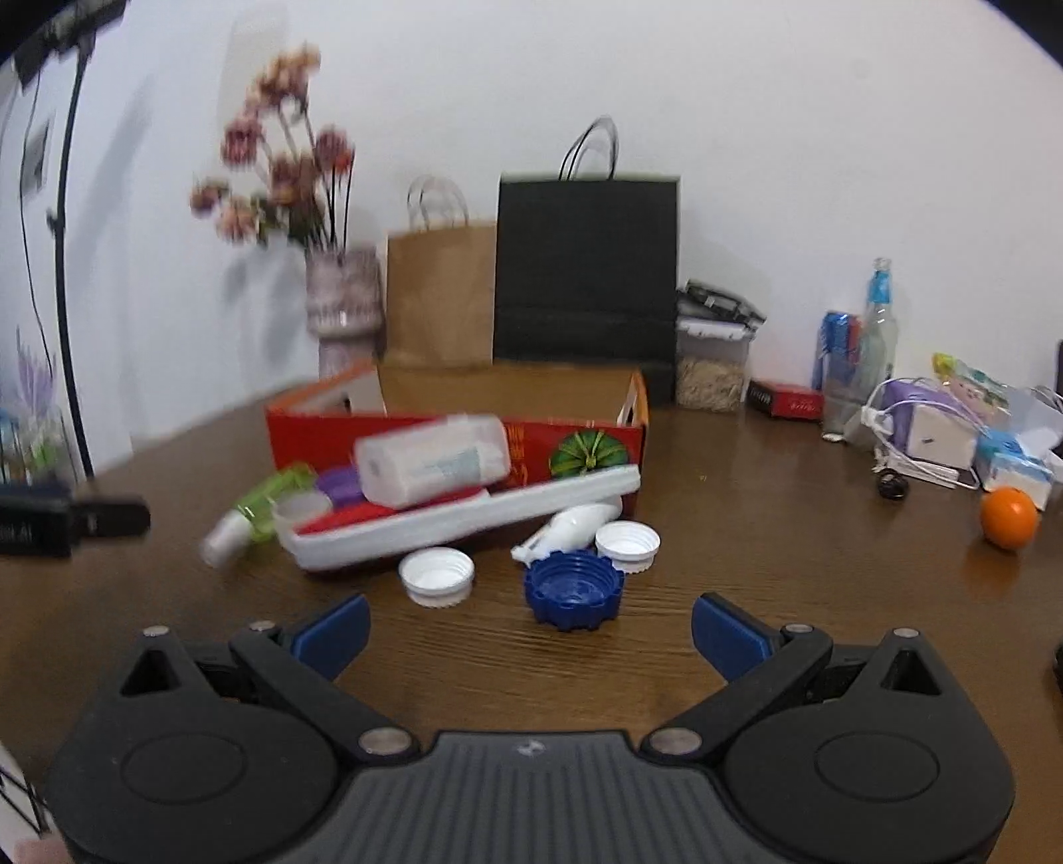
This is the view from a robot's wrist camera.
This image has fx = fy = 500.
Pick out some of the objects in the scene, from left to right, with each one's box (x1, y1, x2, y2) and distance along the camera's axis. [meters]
1. white plastic cap: [200, 510, 253, 568], 0.289 m
2. green plastic bottle: [201, 463, 316, 567], 0.305 m
3. red cardboard box: [266, 362, 648, 488], 0.581 m
4. white plastic tray: [280, 465, 640, 571], 0.291 m
5. blue plastic cap: [290, 594, 371, 681], 0.100 m
6. flower vase: [306, 245, 383, 378], 0.716 m
7. brown paper bag: [385, 177, 496, 367], 0.721 m
8. white plastic cap: [398, 547, 474, 607], 0.269 m
9. black paper bag: [494, 177, 678, 404], 0.620 m
10. blue plastic cap: [524, 550, 625, 632], 0.259 m
11. white plastic cap: [595, 520, 660, 574], 0.299 m
12. blue plastic cap: [692, 596, 775, 682], 0.105 m
13. red cardboard box: [745, 379, 823, 421], 0.623 m

